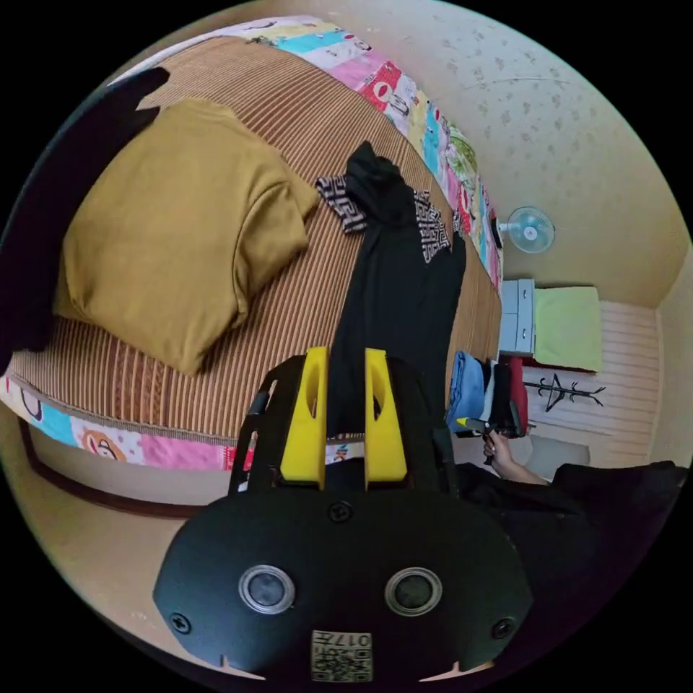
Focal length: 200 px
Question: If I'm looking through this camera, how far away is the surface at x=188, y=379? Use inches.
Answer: Close to 8.7 in.

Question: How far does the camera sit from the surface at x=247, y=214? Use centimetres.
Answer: 18.5 cm or so.

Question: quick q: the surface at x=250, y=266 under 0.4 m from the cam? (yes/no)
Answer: Yes

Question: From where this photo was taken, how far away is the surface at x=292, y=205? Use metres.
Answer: Estimated at 0.240 m.

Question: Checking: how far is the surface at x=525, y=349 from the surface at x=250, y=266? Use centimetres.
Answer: About 252.9 cm.

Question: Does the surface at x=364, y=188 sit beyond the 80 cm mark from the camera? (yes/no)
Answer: No

